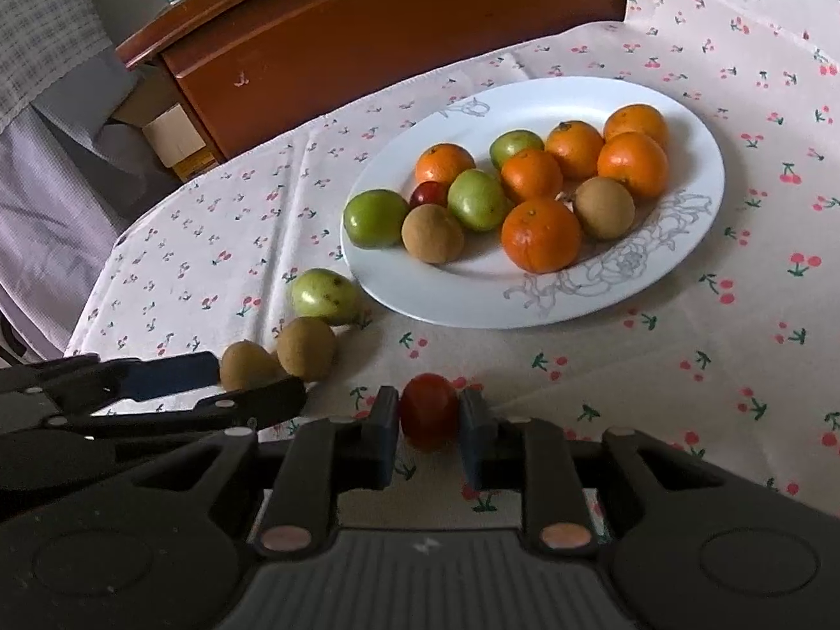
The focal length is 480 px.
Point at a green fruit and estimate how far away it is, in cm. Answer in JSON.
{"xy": [324, 295], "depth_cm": 21.4}
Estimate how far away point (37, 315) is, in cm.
52.8
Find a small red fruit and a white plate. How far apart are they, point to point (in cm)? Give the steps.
Small red fruit: pixel (429, 412), depth ≈ 13.3 cm
White plate: pixel (687, 240), depth ≈ 16.9 cm
Gap in the image plane ≈ 11.7 cm
Depth gap = 16.9 - 13.3 = 3.6 cm
Straight-line distance = √(gap in the image plane² + depth gap²) = √(11.7² + 3.6²) = 12.2 cm
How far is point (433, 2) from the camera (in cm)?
35.2
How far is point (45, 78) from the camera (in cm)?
42.8
